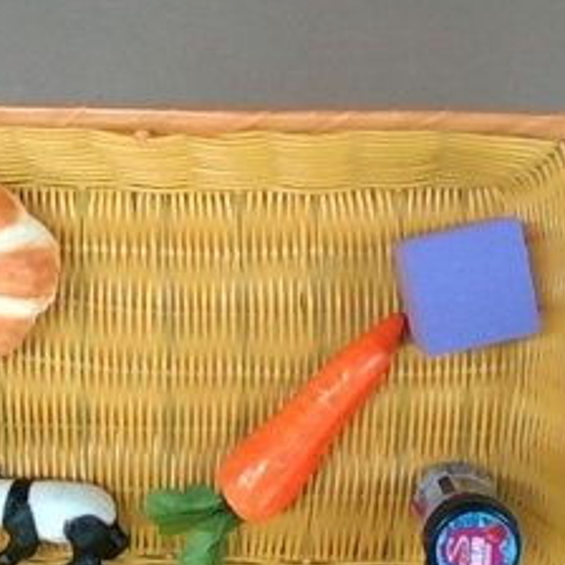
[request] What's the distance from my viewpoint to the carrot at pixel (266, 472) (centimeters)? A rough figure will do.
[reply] 53
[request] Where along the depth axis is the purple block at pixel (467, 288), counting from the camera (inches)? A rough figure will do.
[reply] 20
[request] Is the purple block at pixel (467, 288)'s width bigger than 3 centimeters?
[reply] Yes
